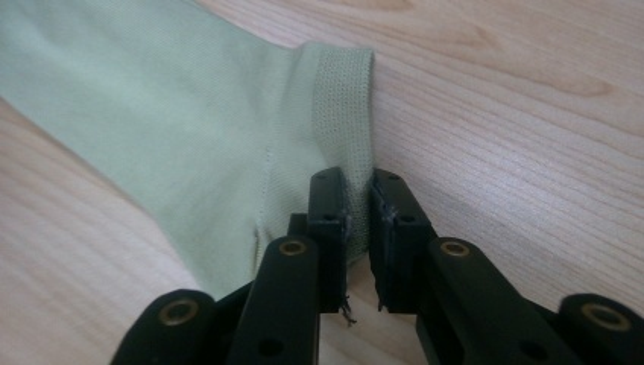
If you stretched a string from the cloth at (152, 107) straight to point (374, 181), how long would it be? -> around 9.2 cm
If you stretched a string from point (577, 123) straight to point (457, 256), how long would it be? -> around 10.2 cm
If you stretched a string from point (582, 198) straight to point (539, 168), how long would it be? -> around 1.9 cm
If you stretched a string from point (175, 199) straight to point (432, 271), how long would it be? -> around 8.6 cm
